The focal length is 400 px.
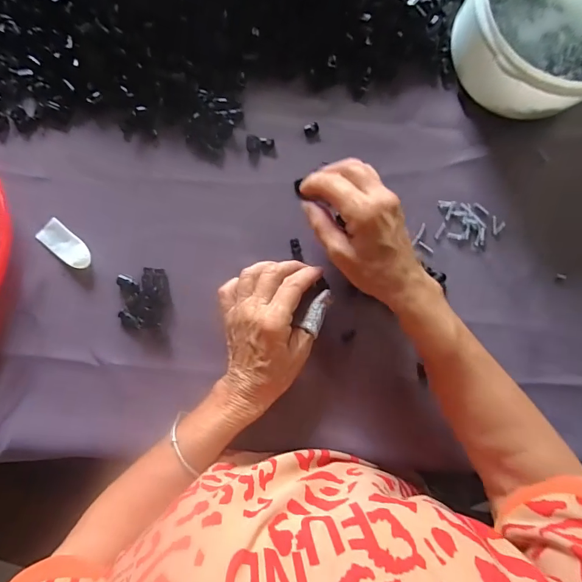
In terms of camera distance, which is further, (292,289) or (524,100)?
(524,100)

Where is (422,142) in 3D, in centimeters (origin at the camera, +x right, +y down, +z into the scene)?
(12.8, -14.6, 40.8)

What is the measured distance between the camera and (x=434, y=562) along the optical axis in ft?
0.701

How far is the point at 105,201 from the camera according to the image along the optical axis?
1.238 ft

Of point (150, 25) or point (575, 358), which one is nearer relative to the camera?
point (150, 25)

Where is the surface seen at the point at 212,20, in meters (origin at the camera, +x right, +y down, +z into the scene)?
(-0.075, -0.252, 0.371)

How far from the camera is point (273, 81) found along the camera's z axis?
397mm

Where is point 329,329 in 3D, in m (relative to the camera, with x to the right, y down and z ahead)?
(0.036, 0.039, 0.394)

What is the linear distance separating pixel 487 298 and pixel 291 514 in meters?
0.279

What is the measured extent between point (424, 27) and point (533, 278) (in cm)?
26.4

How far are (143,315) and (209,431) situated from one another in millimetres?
128

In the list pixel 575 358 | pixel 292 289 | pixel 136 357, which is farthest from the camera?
pixel 575 358

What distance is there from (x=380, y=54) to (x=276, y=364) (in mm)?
313

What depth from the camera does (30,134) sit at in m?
0.374

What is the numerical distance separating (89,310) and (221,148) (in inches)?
8.04

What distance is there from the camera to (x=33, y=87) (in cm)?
37.1

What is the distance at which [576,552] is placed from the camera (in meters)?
0.232

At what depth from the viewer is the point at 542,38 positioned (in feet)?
1.366

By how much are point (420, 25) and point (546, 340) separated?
0.332m

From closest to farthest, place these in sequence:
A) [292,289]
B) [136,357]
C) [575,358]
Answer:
[292,289] < [136,357] < [575,358]

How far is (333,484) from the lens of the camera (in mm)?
312

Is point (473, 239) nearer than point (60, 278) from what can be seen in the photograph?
No

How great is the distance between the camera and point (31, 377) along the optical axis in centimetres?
35.5
